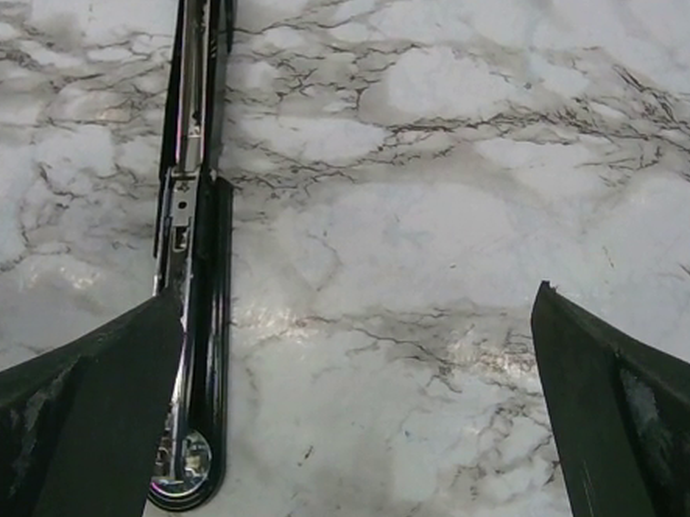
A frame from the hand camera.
Q1. Estimate depth: the surface at (373,239). Answer in mm. Just the number.
A1. 299

Q2. dist the surface at (183,61) to the marble table at (531,165) in mm? Just the number.
A2. 181

Q3. In this photo, does the marble table at (531,165) lie less than 200 millimetres from the point the shot was taken from? Yes or no?
A3. no

Q4. If you measured straight from the surface at (326,419) to the stapler at (190,242) with a ruler, what would you get in mm? Just the number.
A4. 100

Q5. camera to the stapler at (190,242) distance pls
Answer in mm. Just the number.
A5. 278

Q6. Taking depth into account, what's the distance between the surface at (457,491) and the surface at (373,239) in mm? Just the number.
A6. 121

Q7. Report the depth value at the surface at (299,78). Answer in mm. Just the number.
A7. 324

Q8. Guess how far the surface at (457,491) is from the lens. Answer in mm. Just the number.
A8. 268

